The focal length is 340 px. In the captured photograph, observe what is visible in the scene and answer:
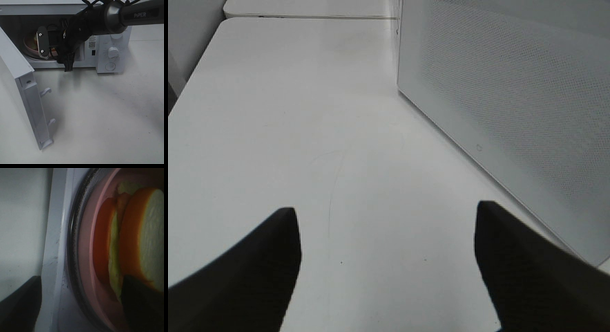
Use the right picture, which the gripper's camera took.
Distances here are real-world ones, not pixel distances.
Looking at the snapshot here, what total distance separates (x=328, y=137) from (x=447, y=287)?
0.834 feet

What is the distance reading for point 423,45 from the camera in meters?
0.44

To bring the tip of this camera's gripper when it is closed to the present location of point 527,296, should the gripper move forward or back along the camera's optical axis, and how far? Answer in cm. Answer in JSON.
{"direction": "back", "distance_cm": 3.6}

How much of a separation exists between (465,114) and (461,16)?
0.12 meters

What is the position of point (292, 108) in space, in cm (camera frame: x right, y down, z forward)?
(-14.7, -6.6, 52.5)

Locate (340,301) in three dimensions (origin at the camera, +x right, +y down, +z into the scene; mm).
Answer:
(-48, 151, 345)

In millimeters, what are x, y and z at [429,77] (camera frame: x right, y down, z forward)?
(56, -98, 456)

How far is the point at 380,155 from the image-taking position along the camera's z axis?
466 mm

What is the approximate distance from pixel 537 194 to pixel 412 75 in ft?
0.76

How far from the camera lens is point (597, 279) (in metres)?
0.07

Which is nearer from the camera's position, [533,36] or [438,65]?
[533,36]

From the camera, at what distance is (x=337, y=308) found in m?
0.34

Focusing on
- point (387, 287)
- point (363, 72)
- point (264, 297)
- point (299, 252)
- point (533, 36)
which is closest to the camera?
point (264, 297)

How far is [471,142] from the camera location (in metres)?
0.44

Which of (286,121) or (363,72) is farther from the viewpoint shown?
(363,72)

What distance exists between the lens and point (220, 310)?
0.221ft

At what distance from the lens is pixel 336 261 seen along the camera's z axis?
1.215ft

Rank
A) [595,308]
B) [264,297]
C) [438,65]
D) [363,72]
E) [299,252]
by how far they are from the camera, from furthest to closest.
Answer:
[363,72]
[438,65]
[299,252]
[264,297]
[595,308]

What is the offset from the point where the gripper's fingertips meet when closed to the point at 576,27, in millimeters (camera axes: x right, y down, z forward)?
(145, -126, 144)

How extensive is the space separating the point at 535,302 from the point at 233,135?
48.1 cm

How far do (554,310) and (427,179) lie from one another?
372 millimetres

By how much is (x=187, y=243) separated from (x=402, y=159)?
10.66 inches

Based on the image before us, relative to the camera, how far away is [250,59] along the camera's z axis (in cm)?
60.3

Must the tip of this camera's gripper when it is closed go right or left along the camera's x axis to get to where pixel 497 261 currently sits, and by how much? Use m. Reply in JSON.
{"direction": "right", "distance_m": 0.033}

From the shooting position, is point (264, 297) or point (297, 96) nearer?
point (264, 297)

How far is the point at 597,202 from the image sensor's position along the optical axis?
0.31m

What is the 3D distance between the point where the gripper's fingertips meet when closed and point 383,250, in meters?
0.27
